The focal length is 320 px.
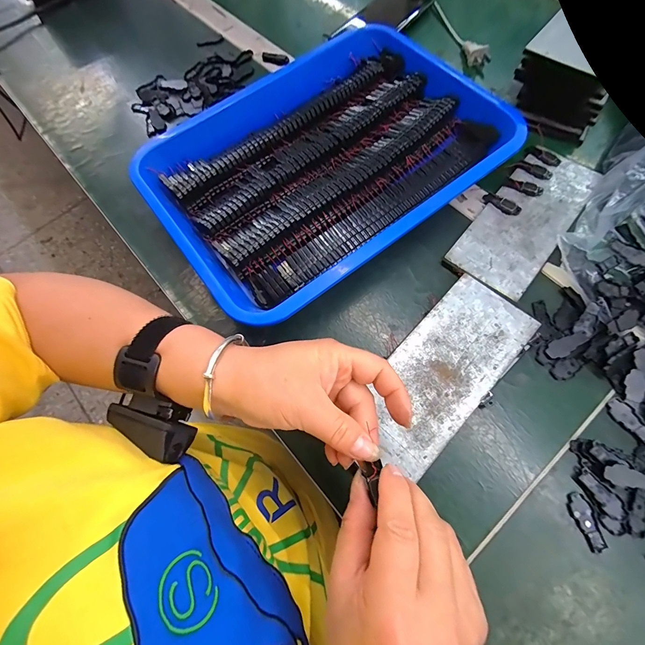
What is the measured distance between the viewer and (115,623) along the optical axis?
162 mm

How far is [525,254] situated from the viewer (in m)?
0.323

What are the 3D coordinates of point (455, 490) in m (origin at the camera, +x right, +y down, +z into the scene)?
(0.106, 0.135, 0.259)

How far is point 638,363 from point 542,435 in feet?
0.347

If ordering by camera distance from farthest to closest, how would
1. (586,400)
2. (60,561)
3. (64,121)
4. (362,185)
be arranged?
(64,121), (362,185), (586,400), (60,561)

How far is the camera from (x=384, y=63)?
397 mm

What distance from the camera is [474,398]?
0.879 feet

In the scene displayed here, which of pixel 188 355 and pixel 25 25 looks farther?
pixel 25 25

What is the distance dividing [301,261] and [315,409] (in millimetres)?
171

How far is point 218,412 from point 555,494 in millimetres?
269

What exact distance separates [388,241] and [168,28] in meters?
0.530

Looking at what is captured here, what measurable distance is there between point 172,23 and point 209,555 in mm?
707

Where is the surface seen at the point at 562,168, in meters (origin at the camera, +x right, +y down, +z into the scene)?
(0.268, -0.172, 0.360)

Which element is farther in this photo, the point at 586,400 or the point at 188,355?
the point at 586,400

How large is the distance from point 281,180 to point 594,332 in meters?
0.334

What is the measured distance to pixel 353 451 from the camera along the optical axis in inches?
7.80

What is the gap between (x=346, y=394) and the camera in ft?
0.732

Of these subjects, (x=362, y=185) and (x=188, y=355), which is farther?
(x=362, y=185)

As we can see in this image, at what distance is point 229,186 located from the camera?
1.197ft

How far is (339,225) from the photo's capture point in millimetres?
333

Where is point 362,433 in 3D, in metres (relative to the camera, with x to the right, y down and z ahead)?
(0.025, 0.069, 0.200)

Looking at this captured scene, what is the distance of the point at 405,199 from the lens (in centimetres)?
34.2

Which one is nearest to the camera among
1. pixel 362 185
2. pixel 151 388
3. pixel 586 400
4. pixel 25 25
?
pixel 151 388
